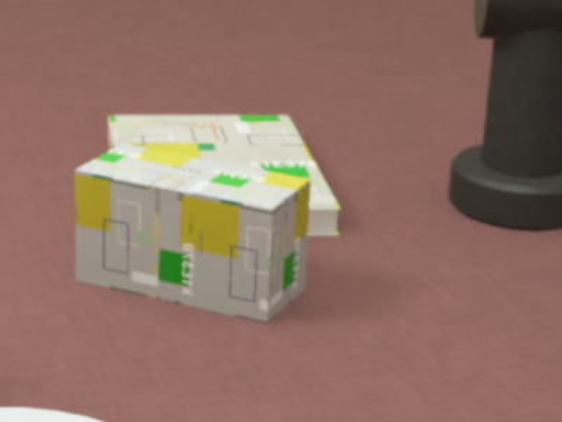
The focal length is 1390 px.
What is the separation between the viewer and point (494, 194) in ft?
3.36

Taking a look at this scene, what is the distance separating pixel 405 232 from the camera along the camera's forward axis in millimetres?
1015

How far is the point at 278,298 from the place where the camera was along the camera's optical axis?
0.87 m

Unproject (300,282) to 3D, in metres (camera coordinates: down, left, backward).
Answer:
(0.046, -0.013, -0.904)

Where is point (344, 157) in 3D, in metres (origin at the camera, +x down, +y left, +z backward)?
(-0.045, -0.053, -1.168)

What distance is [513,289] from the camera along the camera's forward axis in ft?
3.04

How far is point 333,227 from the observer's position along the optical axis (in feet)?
3.29

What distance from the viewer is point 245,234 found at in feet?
2.78

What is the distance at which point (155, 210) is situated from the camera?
86.7 cm

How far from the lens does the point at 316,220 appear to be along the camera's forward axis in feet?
3.28

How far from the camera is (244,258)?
0.85m
